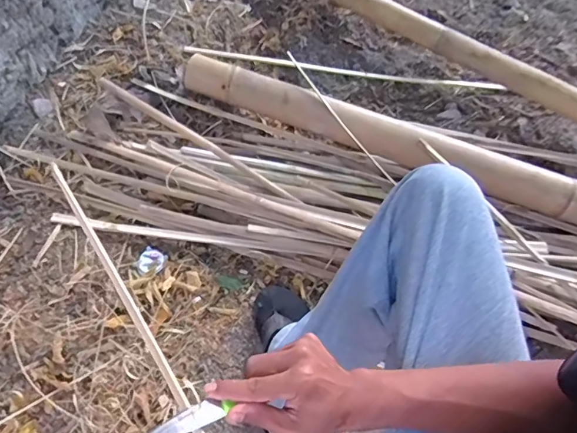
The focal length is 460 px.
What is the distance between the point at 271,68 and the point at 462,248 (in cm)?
81.1

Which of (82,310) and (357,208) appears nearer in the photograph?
(82,310)

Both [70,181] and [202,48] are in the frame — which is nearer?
[70,181]

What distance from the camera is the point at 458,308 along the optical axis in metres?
0.510

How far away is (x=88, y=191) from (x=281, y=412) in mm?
669

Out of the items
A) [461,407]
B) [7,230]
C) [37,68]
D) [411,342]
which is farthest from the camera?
[37,68]

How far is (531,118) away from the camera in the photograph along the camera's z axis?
1.172m

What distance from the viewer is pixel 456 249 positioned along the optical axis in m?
0.531

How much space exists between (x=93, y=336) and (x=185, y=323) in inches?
6.16

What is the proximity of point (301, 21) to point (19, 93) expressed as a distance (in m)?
0.712

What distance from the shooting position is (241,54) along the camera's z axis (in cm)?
113.6

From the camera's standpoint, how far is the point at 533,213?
3.176 ft

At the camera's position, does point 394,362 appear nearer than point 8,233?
Yes

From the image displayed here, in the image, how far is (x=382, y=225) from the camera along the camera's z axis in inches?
23.39

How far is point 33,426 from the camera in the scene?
27.58 inches

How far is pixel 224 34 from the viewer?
114.9 cm

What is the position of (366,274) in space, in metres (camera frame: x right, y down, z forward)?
(0.098, 0.074, 0.588)

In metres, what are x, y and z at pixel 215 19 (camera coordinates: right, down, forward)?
(-0.184, -0.494, 1.172)

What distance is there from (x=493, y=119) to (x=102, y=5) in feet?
3.217

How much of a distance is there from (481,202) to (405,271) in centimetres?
12.7

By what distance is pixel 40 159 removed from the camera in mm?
919

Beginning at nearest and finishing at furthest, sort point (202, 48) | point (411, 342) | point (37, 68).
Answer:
point (411, 342), point (37, 68), point (202, 48)

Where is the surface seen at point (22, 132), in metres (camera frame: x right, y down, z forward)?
(-0.556, -0.174, 0.948)
